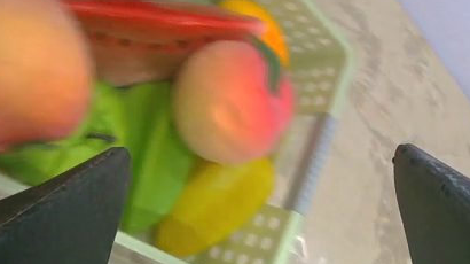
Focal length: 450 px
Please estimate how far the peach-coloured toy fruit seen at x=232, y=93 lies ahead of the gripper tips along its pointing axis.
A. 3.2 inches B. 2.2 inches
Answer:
A
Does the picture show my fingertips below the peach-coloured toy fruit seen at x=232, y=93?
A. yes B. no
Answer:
A
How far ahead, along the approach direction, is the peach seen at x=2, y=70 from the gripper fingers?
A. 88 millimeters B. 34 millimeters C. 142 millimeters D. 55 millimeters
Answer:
B
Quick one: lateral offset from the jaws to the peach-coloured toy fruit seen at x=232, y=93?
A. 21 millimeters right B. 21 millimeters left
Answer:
B
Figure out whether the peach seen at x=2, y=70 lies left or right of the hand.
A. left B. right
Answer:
A
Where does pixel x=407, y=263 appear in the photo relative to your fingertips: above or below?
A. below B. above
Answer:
A
